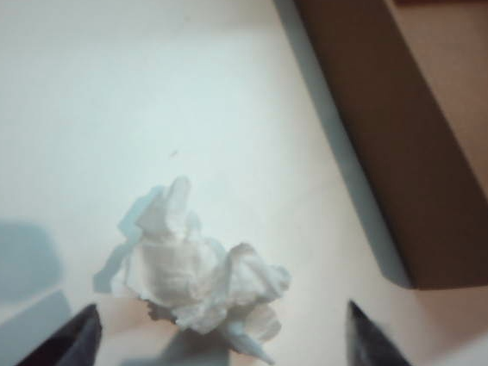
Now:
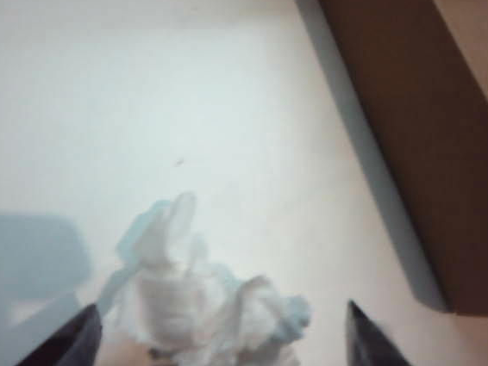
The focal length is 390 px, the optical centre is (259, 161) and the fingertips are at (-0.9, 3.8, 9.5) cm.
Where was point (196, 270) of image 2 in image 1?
[191, 239]
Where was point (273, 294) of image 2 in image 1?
[258, 260]
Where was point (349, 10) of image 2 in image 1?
[326, 25]
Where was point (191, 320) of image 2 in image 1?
[188, 279]
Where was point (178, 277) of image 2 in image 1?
[176, 244]
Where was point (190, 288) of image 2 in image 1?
[187, 252]
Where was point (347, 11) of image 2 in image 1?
[325, 26]
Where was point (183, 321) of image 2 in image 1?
[181, 280]
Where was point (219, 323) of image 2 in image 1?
[212, 283]
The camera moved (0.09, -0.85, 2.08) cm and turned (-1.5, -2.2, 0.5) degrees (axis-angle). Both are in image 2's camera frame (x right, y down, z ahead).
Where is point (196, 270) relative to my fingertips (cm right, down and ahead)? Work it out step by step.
Same point in image 1: (191, 239)
Lens distortion: small
With the camera's turn undone = (191, 239) rotated by (1.5, 2.2, -0.5) degrees = (207, 229)
Shift in y = 229 - 270 = -41 px
Pixels from centre = 229 - 161 = 68 px
Depth = (focal length * move down - pixels from centre * move ahead) / shift = (390 * (-0.85) - 68 * 2.08) / (-41) = (-331.5 - 141.44) / (-41) = -472.94 / (-41) = 11.5 cm
Right of the camera = (x - centre x) * depth / focal length = (196 - 259) * 11.5 / 390 = -1.9 cm
Down from the camera = (y - centre y) * depth / focal length = (270 - 161) * 11.5 / 390 = 3.2 cm
Offset = (right, down, depth) - fingertips = (-1.9, 3.2, 11.5) - (-0.9, 3.8, 9.5) = (-1.0, -0.6, 2.0) cm
Would closing now pinch that exact spot? no
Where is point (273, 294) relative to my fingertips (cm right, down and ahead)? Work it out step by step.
Same point in image 1: (258, 260)
Lens distortion: small
With the camera's turn undone = (258, 260) rotated by (1.5, 2.2, -0.5) degrees = (274, 249)
Shift in y = 249 - 294 = -45 px
Pixels from centre = 249 - 161 = 88 px
Depth = (focal length * move down - pixels from centre * move ahead) / shift = (390 * (-0.85) - 88 * 2.08) / (-45) = (-331.5 - 183.04) / (-45) = -514.54 / (-45) = 11.4 cm
Right of the camera = (x - centre x) * depth / focal length = (273 - 259) * 11.4 / 390 = 0.4 cm
Down from the camera = (y - centre y) * depth / focal length = (294 - 161) * 11.4 / 390 = 3.9 cm
Offset = (right, down, depth) - fingertips = (0.4, 3.9, 11.4) - (-0.9, 3.8, 9.5) = (1.3, 0.1, 1.9) cm
Would closing now pinch that exact spot? no
